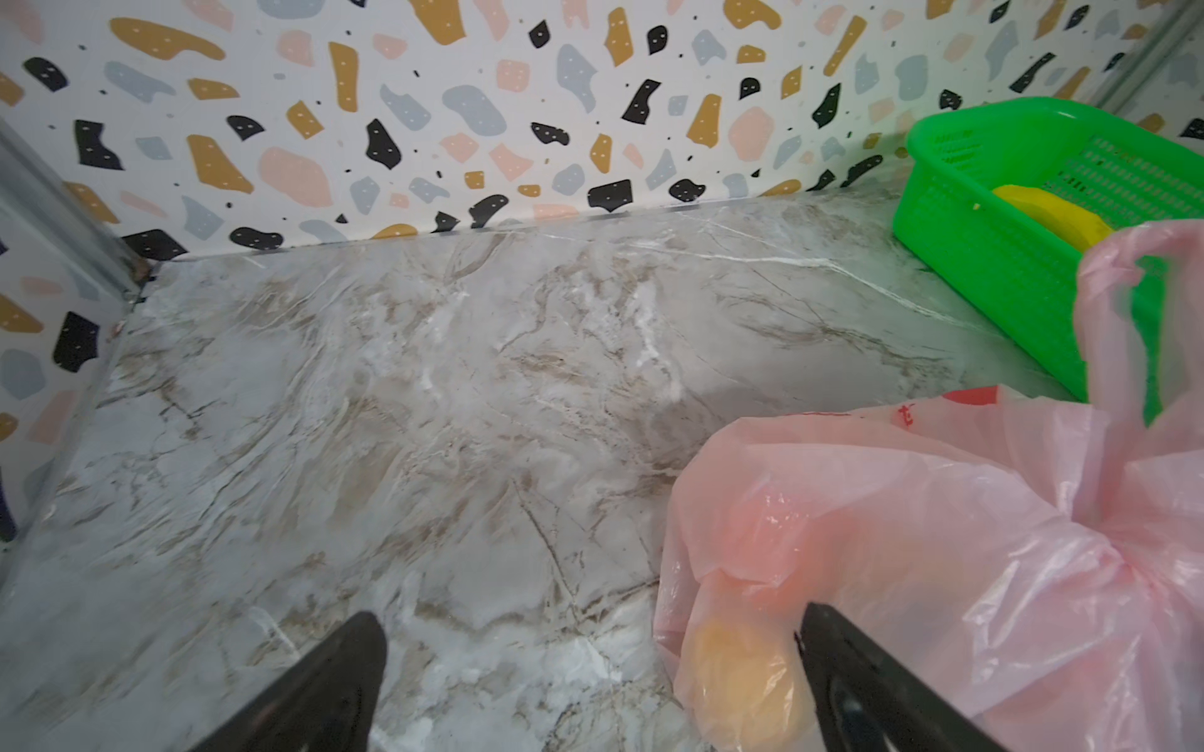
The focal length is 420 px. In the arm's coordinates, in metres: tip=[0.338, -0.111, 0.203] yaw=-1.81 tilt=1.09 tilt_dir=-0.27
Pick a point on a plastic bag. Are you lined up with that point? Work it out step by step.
Plastic bag: at (1060, 601)
Spot straight below the gripper: (582, 683)
Offset right in the picture ≈ 0.161 m
Offset up in the picture ≈ 0.014 m
Picture right, in the arm's axes = (cos(yaw), sin(yaw)) = (cos(-1.81), sin(-1.81)) = (-0.237, -0.972)
Picture up, in the arm's axes = (-sin(yaw), cos(yaw)) = (0.972, -0.237)
Move = offset right × picture right + offset up × picture up = 0.161 × (-0.237, -0.972) + 0.014 × (0.972, -0.237) = (-0.025, -0.160) m
Goal = tip + move = (0.338, -0.111) + (-0.025, -0.160) = (0.313, -0.271) m
Distance to move = √((-0.025)² + (-0.160)²) = 0.162 m
Lined up (within 0.02 m)? 0.162 ≥ 0.02, so no
